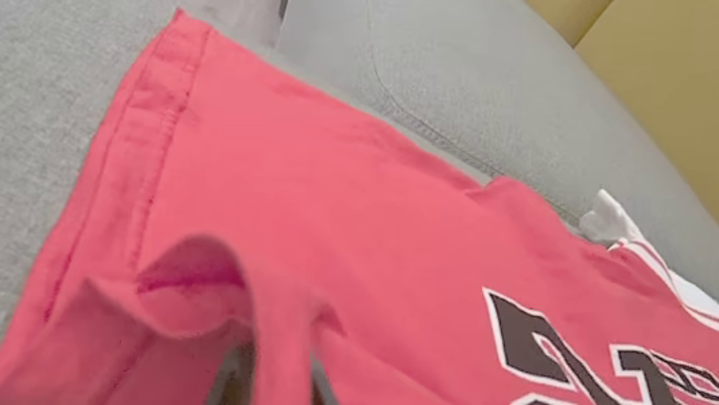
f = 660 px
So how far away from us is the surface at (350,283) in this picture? The depth is 197 mm.
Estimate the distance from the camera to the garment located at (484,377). 205 mm.
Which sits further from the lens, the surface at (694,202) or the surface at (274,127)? The surface at (694,202) is the farther one.
